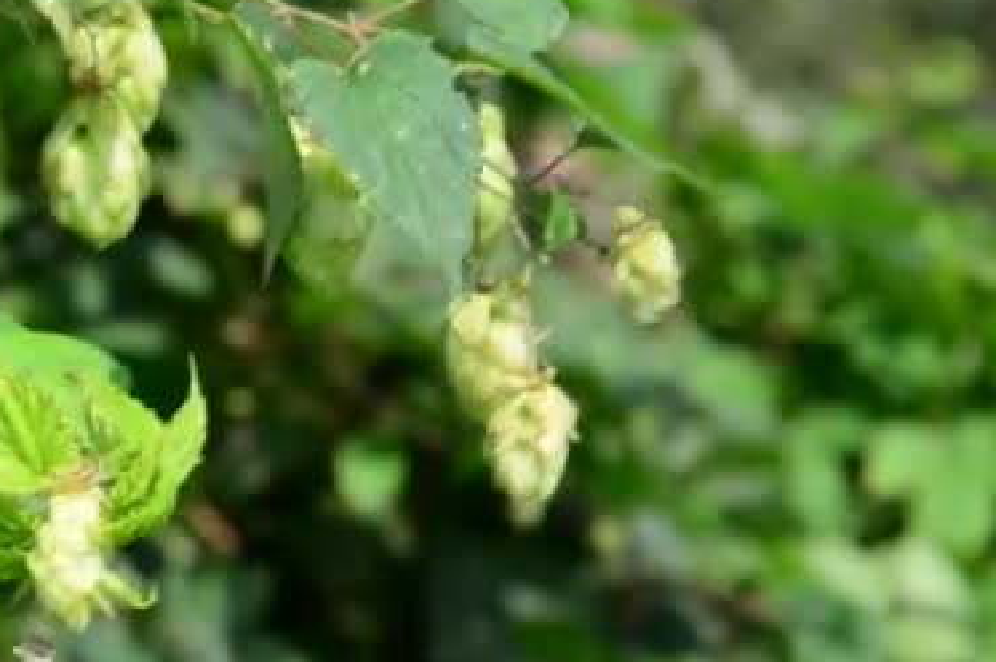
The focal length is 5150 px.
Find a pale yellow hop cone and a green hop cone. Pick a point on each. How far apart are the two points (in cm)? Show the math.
Pale yellow hop cone: at (532, 444), depth ≈ 97.4 cm
Green hop cone: at (327, 220), depth ≈ 98.7 cm
Gap in the image plane ≈ 5.8 cm
Depth gap = 98.7 - 97.4 = 1.3 cm
Total distance = sqrt(gap in the image plane^2 + depth gap^2) = sqrt(5.8^2 + 1.3^2) = 5.9 cm
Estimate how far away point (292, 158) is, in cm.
95.5
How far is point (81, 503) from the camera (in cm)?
91.3
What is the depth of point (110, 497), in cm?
92.9
